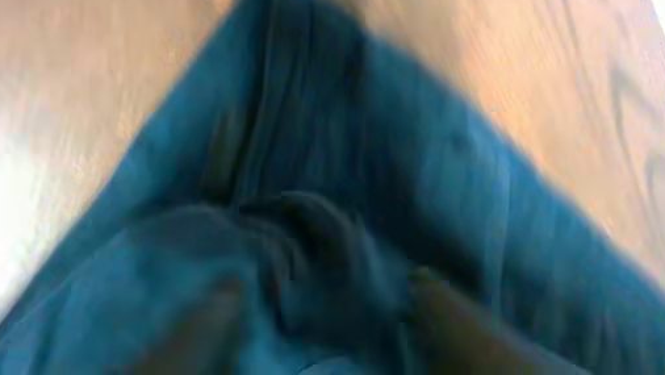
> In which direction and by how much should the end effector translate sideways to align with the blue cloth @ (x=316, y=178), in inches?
Left 0.2 inches.
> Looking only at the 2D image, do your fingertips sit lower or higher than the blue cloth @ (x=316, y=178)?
Lower.
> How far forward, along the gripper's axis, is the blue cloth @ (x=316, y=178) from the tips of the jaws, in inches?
4.5 inches.
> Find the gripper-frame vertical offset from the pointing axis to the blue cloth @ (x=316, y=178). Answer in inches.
Down 1.6 inches.
